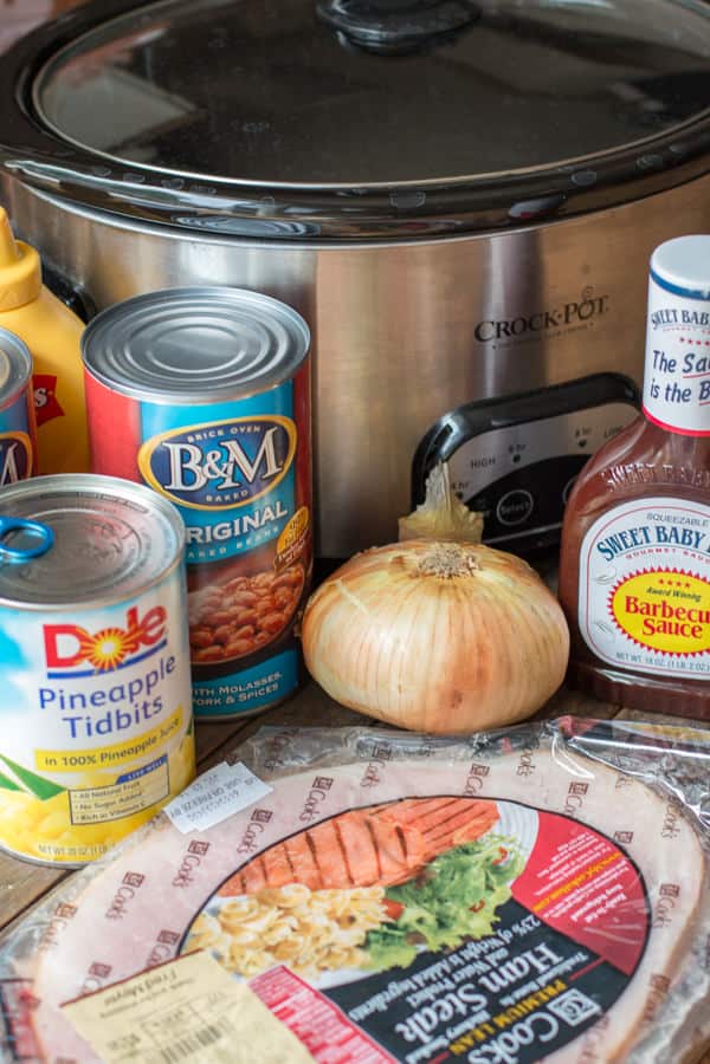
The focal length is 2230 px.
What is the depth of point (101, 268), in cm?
89.8
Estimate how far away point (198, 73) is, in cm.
96.6
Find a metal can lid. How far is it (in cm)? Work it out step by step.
Pixel: (195, 345)
Edge pixels: (82, 350), (309, 341)
Apparent size = sqrt((309 - 82)**2 + (350 - 341)**2) = 227 px
True size ~ 8.6 cm
Depth = focal length * true size / apparent size = 2230 * 8.6 / 227 = 84.5 cm
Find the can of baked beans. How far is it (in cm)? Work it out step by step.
Pixel: (218, 468)
Edge pixels: (179, 291), (268, 706)
Apparent size = sqrt((268 - 179)**2 + (706 - 291)**2) = 424 px
True size ~ 15.9 cm
Depth = focal length * true size / apparent size = 2230 * 15.9 / 424 = 83.6 cm
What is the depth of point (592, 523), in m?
0.84
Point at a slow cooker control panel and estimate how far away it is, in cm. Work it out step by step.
Pixel: (525, 454)
Edge pixels: (414, 504), (637, 390)
Apparent size = sqrt((637 - 414)**2 + (504 - 390)**2) = 250 px
True size ~ 10.1 cm
Depth = focal length * true size / apparent size = 2230 * 10.1 / 250 = 90.1 cm
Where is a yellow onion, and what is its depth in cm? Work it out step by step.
Pixel: (437, 636)
Edge pixels: (304, 627), (567, 646)
Apparent size = sqrt((567 - 304)**2 + (646 - 627)**2) = 264 px
True size ~ 9.9 cm
Depth = focal length * true size / apparent size = 2230 * 9.9 / 264 = 83.6 cm
